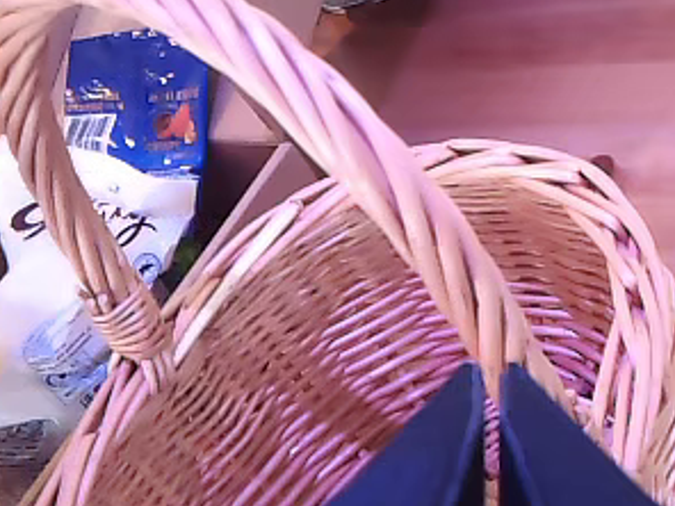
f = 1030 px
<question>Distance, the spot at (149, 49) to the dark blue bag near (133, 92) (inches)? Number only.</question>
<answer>0.9</answer>
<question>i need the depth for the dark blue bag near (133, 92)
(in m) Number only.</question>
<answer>0.549</answer>
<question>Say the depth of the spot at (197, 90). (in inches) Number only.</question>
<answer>20.4</answer>
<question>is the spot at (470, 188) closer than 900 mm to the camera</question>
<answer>Yes</answer>
